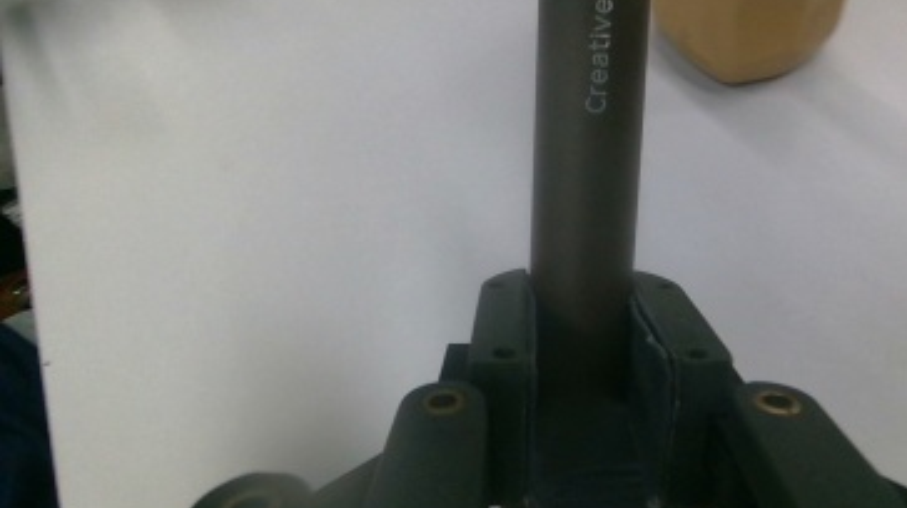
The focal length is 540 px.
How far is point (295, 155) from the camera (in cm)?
26.0
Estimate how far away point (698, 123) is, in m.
0.239
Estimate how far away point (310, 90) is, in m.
0.279
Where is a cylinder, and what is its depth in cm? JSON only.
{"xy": [586, 145], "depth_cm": 7.2}
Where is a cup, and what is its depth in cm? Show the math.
Pixel: (751, 23)
Opposite edges: (661, 33), (831, 33)
Apparent span = 831 - 661 = 170 px
Real span ≈ 7.2 cm
Depth = focal length × real span / apparent span = 540 × 7.2 / 170 = 22.9 cm
